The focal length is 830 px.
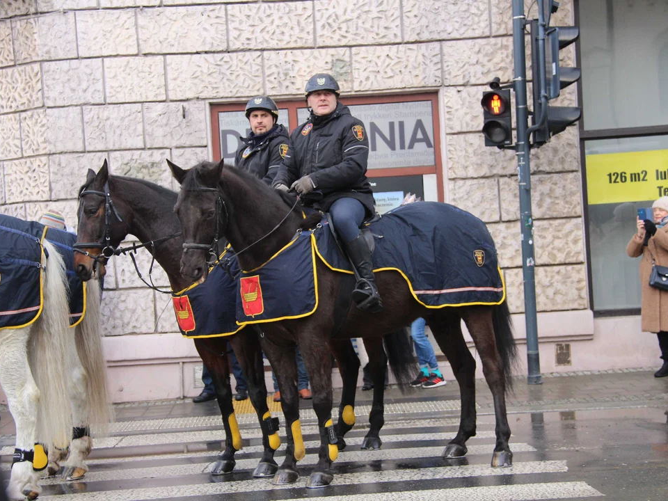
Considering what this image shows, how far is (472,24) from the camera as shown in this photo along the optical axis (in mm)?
10418

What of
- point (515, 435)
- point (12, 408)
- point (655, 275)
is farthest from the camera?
point (655, 275)

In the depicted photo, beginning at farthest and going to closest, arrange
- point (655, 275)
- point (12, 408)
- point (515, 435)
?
point (655, 275), point (515, 435), point (12, 408)

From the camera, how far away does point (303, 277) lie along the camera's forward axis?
5.76 m

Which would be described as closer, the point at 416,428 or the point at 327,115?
the point at 327,115

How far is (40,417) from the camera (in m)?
5.73

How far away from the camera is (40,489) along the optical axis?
5.62m

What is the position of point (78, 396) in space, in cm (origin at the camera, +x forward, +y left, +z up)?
(640, 198, -113)

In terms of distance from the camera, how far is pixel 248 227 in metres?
5.82

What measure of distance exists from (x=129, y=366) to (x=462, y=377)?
193 inches

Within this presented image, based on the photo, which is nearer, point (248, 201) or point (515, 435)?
point (248, 201)

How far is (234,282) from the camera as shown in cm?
647

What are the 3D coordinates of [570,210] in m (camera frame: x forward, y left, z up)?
(10.44, -2.96, 0.50)

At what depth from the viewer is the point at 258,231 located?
5.84 m

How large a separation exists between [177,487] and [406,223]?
260cm

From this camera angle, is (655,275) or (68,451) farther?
(655,275)

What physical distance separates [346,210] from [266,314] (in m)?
0.96

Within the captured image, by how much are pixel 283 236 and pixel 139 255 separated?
4.72 meters

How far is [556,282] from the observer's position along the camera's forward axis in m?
10.4

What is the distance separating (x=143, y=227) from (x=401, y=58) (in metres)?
5.12

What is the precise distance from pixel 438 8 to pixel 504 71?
1.15m

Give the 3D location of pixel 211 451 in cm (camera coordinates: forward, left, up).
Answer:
(722, 107, -175)

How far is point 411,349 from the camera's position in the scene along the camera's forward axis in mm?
7367
